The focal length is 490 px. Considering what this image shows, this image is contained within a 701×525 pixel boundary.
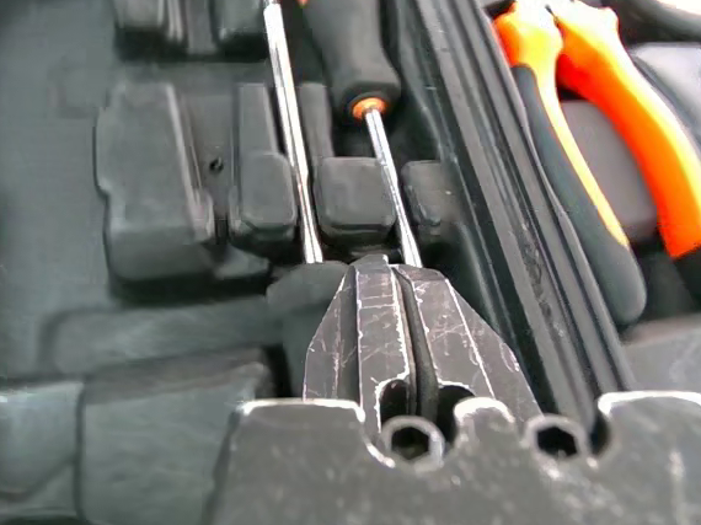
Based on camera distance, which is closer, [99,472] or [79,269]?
[99,472]

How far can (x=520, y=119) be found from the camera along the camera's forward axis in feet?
0.420

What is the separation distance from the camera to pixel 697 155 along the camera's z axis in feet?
0.448

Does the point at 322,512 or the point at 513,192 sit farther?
the point at 513,192

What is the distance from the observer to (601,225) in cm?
12.2

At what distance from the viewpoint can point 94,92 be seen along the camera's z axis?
134mm

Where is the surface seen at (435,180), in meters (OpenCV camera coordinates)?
(0.022, -0.021, 0.124)

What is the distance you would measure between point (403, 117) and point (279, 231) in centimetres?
5.1

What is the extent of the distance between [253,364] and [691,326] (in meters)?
0.108

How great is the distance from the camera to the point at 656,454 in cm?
4.6

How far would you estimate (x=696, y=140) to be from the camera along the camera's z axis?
0.465 ft

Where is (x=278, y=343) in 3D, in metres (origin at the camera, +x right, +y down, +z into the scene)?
(-0.017, 0.019, 0.114)

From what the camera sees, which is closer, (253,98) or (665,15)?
(253,98)

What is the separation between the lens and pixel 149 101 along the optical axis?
116mm

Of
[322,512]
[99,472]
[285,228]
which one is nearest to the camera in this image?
[322,512]

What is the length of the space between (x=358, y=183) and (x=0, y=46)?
10.7 cm

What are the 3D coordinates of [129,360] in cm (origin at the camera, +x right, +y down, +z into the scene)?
(-4.8, 2.1, 10.7)

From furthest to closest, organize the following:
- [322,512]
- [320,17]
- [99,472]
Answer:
[320,17] > [99,472] > [322,512]

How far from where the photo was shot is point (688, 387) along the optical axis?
0.374 ft

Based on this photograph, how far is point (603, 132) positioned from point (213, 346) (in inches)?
4.95

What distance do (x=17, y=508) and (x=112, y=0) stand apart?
0.402 feet

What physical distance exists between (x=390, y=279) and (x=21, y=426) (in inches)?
3.04

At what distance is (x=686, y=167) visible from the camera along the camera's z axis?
13.5 cm
